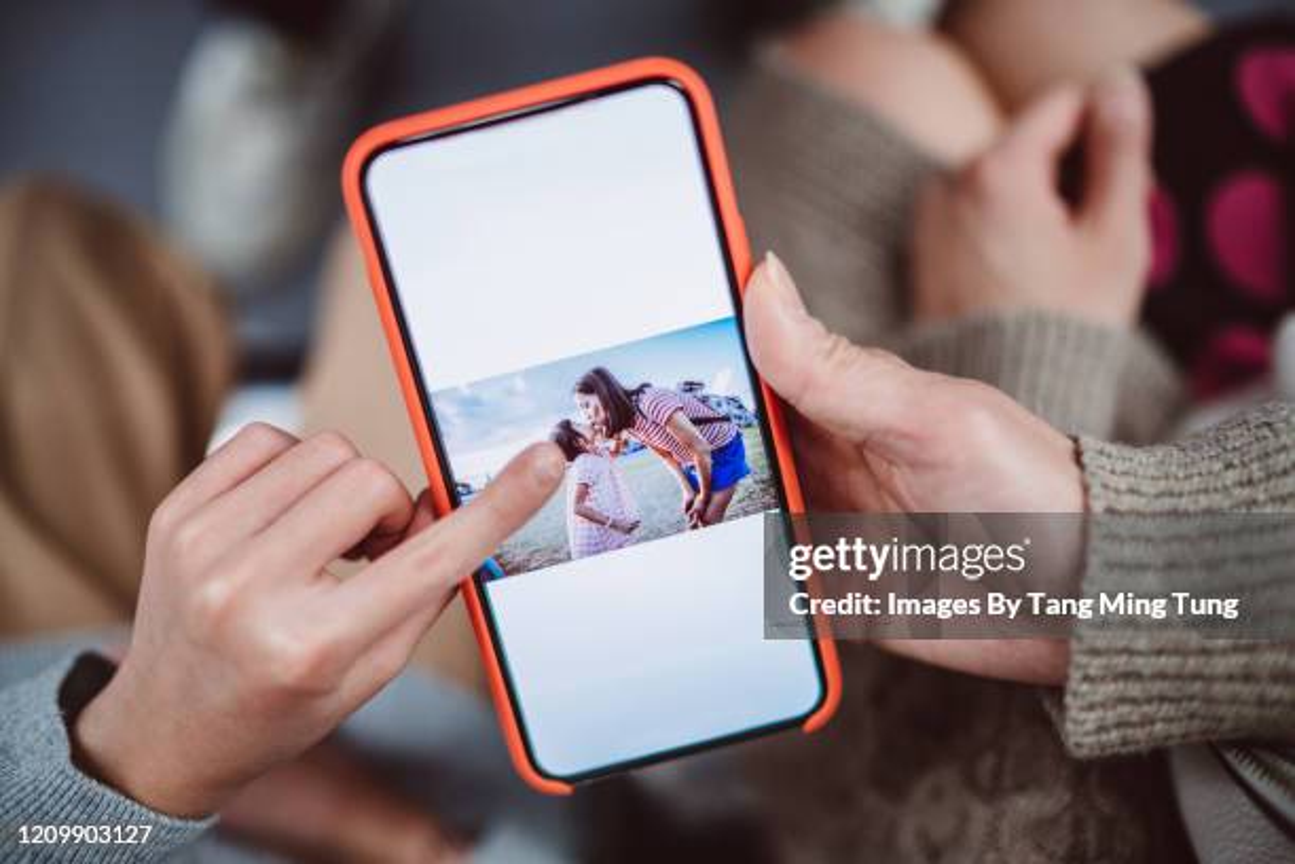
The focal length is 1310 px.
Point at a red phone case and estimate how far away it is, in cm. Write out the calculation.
Position in the image: (407, 369)
Edges: (521, 90), (572, 788)
Apparent size = √((572 − 521)² + (788 − 90)²) = 700 px
Physical size ≈ 15.5 cm
Depth = focal length × physical size / apparent size = 1310 × 15.5 / 700 = 29.0 cm
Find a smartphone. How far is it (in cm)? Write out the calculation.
Position in the image: (604, 371)
Edges: (515, 92), (680, 752)
Apparent size = √((680 − 515)² + (752 − 92)²) = 680 px
Physical size ≈ 15.6 cm
Depth = focal length × physical size / apparent size = 1310 × 15.6 / 680 = 30.1 cm
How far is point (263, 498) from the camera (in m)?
0.276
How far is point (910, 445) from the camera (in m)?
0.294
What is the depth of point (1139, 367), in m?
0.393
